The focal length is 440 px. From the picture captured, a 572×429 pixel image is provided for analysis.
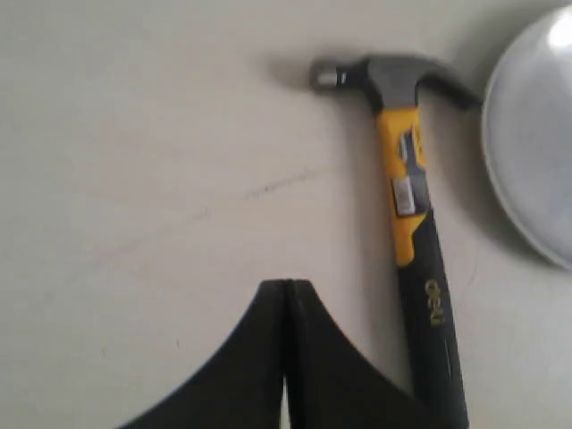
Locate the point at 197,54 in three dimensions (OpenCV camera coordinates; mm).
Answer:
(-56, -90, 285)

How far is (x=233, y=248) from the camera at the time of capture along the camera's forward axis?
276mm

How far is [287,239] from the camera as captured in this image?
280mm

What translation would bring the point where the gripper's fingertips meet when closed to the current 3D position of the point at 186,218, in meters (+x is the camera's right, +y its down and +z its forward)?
(-0.063, -0.017, 0.156)

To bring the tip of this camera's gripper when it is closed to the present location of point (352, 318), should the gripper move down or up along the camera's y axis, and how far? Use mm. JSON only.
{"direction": "down", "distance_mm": 47}

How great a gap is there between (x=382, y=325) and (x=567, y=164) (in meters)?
0.17

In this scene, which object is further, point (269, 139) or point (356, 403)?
point (269, 139)

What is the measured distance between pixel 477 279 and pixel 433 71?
0.452ft

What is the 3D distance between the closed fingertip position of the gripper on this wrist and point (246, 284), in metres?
0.16

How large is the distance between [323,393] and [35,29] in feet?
0.97

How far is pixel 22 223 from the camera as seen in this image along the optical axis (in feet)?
0.87

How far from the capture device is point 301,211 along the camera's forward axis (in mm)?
282

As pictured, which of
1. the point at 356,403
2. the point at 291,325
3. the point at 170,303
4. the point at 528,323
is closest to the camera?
the point at 356,403

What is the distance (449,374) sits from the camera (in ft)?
0.83

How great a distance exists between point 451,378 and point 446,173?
126mm

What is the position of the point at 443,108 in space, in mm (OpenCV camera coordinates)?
(108, -58, 299)

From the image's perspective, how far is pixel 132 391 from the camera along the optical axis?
10.48 inches

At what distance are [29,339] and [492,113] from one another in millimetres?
318

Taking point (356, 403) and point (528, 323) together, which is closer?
point (356, 403)

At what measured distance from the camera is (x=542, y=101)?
304 mm

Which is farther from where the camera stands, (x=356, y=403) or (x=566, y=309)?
(x=566, y=309)

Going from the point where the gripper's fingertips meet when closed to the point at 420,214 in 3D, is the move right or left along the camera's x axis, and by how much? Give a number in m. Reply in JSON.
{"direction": "right", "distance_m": 0.081}

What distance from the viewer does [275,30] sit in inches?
11.50

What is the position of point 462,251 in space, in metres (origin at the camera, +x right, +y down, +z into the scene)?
(0.117, 0.038, 0.292)

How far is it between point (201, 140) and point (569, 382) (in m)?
0.29

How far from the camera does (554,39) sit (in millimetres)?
302

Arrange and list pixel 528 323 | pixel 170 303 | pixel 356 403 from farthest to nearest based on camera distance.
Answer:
pixel 528 323
pixel 170 303
pixel 356 403
